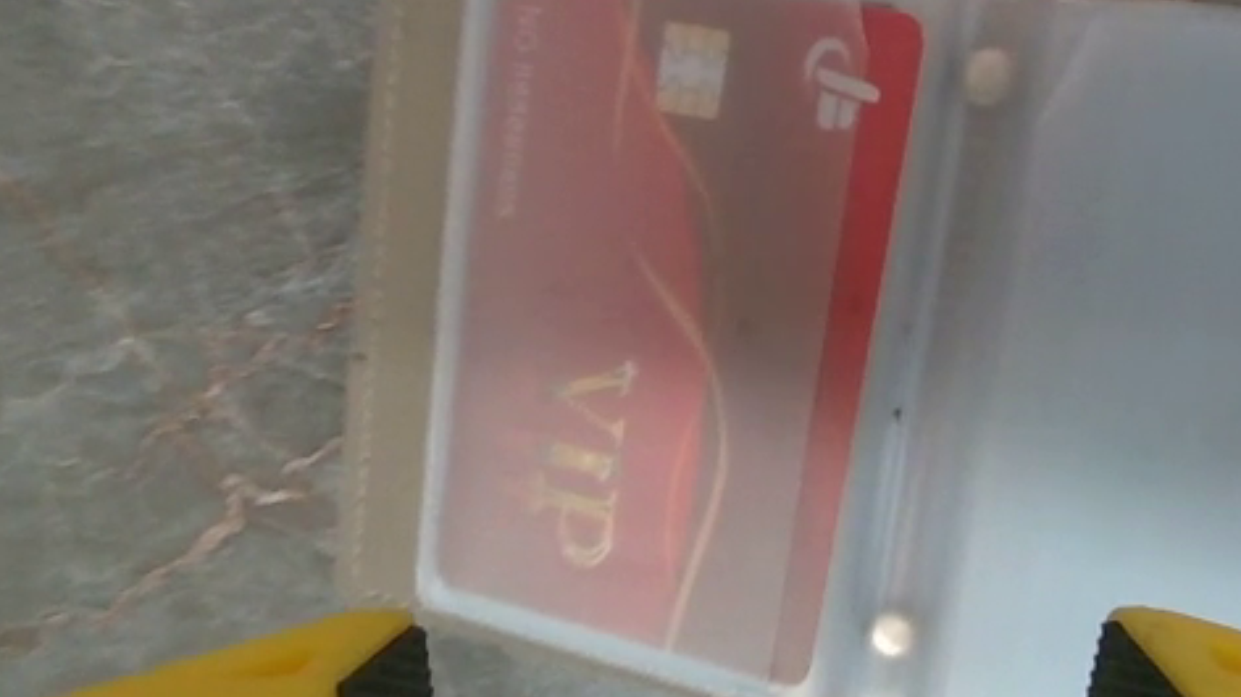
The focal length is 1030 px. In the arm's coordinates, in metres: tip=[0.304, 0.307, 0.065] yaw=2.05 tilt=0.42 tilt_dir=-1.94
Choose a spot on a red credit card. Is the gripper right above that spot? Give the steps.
Red credit card: at (695, 143)
Spot straight below the gripper: (840, 509)
Gap right in the image ≈ -0.018 m
Gap up in the image ≈ 0.045 m
Image right, in the arm's axes = (cos(yaw), sin(yaw)) = (cos(2.05), sin(2.05)) = (-0.461, 0.887)
Image up, in the arm's axes = (-sin(yaw), cos(yaw)) = (-0.887, -0.461)
Move = gap right × image right + gap up × image up = -0.018 × (-0.461, 0.887) + 0.045 × (-0.887, -0.461) = (-0.032, -0.037) m
New position = tip + move = (0.304, 0.307) + (-0.032, -0.037) = (0.272, 0.270) m
Distance to move = √((-0.032)² + (-0.037)²) = 0.049 m
Lined up (within 0.02 m)? 0.049 ≥ 0.02, so no
